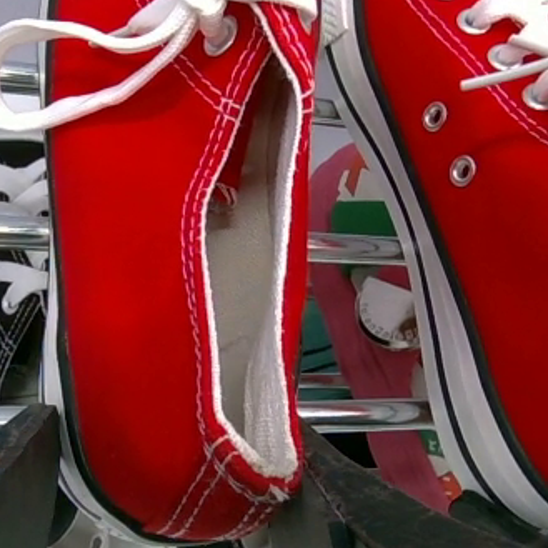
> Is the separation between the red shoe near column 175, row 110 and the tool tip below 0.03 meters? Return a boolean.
false
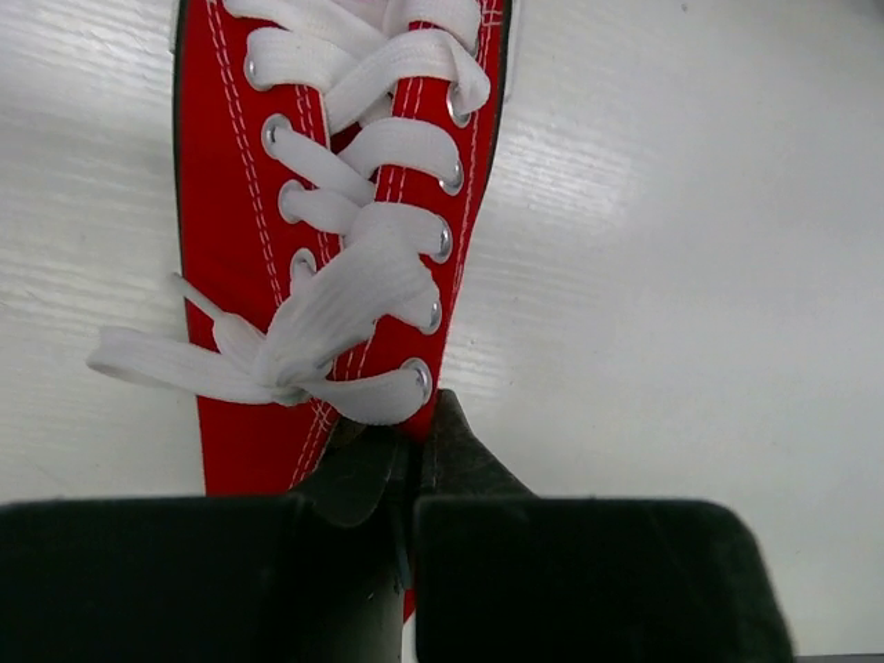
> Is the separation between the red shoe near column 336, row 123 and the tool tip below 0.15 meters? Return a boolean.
true
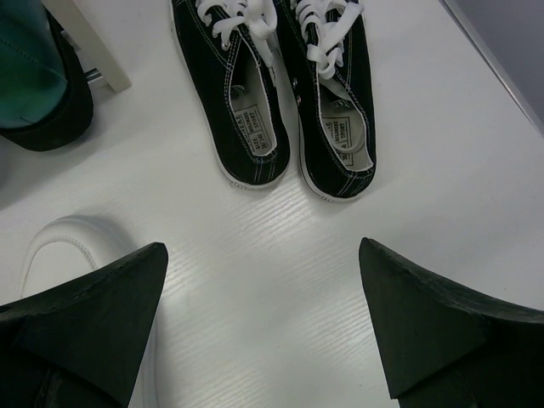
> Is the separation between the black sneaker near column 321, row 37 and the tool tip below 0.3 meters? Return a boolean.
true
